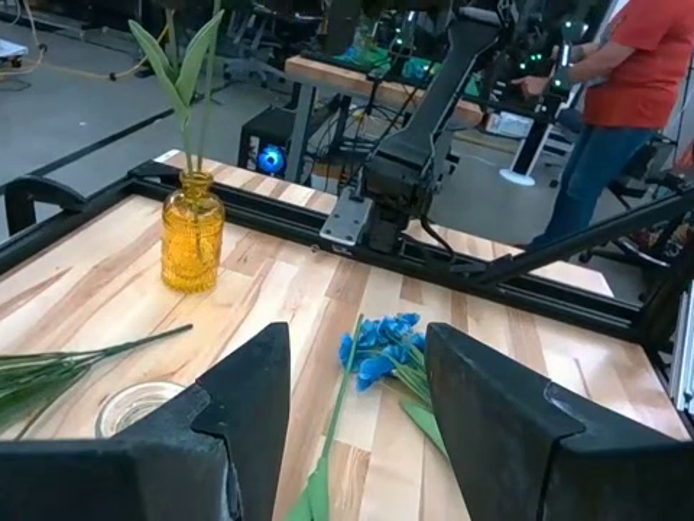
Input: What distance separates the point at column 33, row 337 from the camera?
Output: I'd estimate 404 mm.
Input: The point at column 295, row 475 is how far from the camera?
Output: 358 mm, roughly.
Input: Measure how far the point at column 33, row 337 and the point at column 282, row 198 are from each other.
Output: Approximately 430 mm.
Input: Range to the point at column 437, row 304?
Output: About 608 mm.
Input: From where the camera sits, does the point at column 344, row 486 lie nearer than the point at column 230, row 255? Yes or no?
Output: yes
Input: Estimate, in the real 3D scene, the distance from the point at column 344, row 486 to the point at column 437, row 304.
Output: I get 299 mm.
